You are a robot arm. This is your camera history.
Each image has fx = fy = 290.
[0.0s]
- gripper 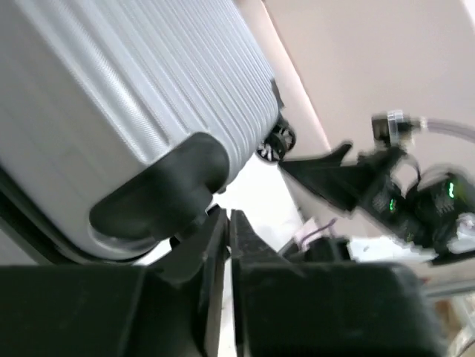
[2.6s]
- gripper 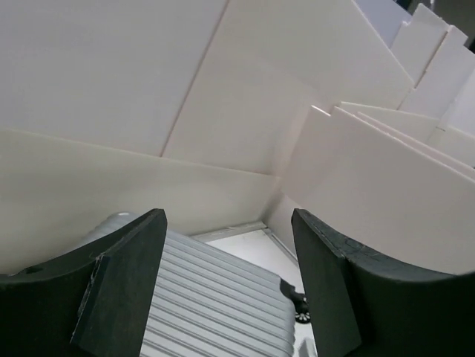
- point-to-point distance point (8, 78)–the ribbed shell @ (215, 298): 552 millimeters
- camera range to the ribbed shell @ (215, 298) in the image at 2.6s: 545 millimeters
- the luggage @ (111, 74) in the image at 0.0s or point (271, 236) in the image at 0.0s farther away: Point (271, 236) in the image at 0.0s
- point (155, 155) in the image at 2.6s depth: 785 millimeters
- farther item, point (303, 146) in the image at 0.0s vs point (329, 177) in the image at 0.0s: Point (303, 146) in the image at 0.0s
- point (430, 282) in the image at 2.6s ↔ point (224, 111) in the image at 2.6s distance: 815 millimeters
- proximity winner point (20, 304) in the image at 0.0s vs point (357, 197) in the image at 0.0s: Point (20, 304) in the image at 0.0s
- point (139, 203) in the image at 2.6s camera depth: 839 millimeters
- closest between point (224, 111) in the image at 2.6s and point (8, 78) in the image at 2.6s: Point (8, 78) in the image at 2.6s
